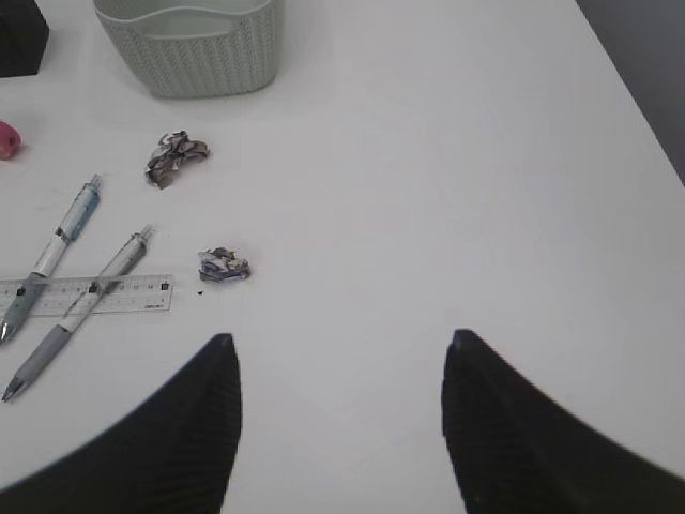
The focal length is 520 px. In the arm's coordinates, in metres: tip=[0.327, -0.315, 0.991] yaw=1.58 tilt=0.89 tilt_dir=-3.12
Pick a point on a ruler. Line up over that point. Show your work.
Ruler: at (136, 293)
Going straight down, the gripper lands at: (335, 444)
Offset right in the image ≈ -0.141 m
Offset up in the image ≈ 0.102 m
Image right, in the arm's axes = (cos(yaw), sin(yaw)) = (cos(1.58), sin(1.58)) = (-0.009, 1.000)
Image up, in the arm's axes = (-sin(yaw), cos(yaw)) = (-1.000, -0.009)
Move = offset right × image right + offset up × image up = -0.141 × (-0.009, 1.000) + 0.102 × (-1.000, -0.009) = (-0.101, -0.142) m
Target = tip + move = (0.327, -0.315) + (-0.101, -0.142) = (0.226, -0.457) m
Length of the move = √((-0.101)² + (-0.142)²) = 0.174 m
Lined up to begin with (within 0.02 m)? 0.174 ≥ 0.02, so no
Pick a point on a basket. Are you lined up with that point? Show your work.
Basket: at (188, 48)
Going straight down, the gripper lands at: (335, 444)
Offset right in the image ≈ -0.116 m
Offset up in the image ≈ 0.295 m
Image right, in the arm's axes = (cos(yaw), sin(yaw)) = (cos(1.58), sin(1.58)) = (-0.009, 1.000)
Image up, in the arm's axes = (-sin(yaw), cos(yaw)) = (-1.000, -0.009)
Move = offset right × image right + offset up × image up = -0.116 × (-0.009, 1.000) + 0.295 × (-1.000, -0.009) = (-0.294, -0.119) m
Target = tip + move = (0.327, -0.315) + (-0.294, -0.119) = (0.033, -0.434) m
Length of the move = √((-0.294)² + (-0.119)²) = 0.317 m
Lined up (within 0.02 m)? 0.317 ≥ 0.02, so no
